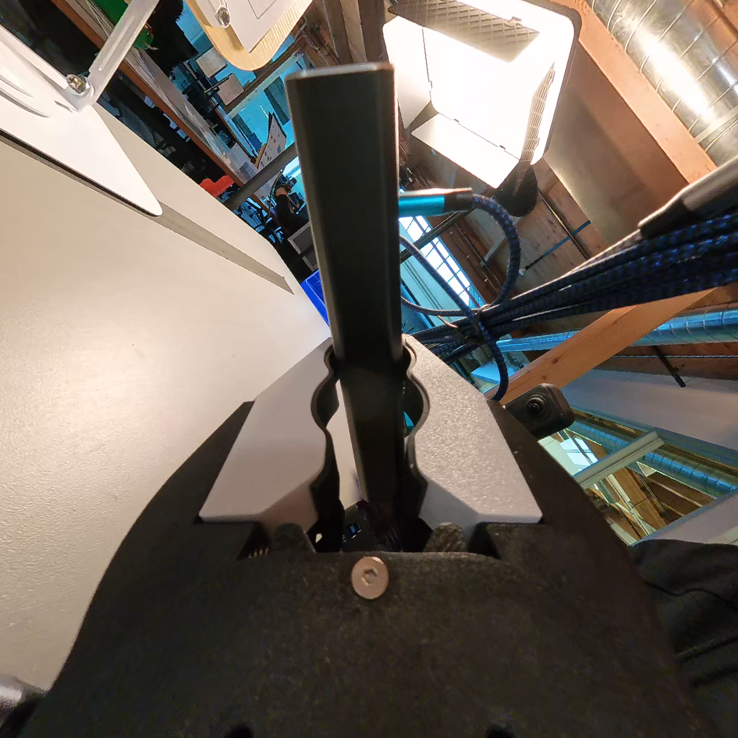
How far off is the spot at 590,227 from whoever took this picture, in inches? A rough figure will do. Somewhere near 132 in.
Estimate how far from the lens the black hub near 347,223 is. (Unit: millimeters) Estimated at 80 mm.
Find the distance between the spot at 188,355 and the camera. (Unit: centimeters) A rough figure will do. 21 cm or so.
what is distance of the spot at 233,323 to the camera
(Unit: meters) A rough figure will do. Depth: 0.31 m.
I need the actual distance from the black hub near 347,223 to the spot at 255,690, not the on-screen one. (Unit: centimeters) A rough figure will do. That's roughly 9 cm.
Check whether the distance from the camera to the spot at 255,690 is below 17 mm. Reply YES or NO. NO
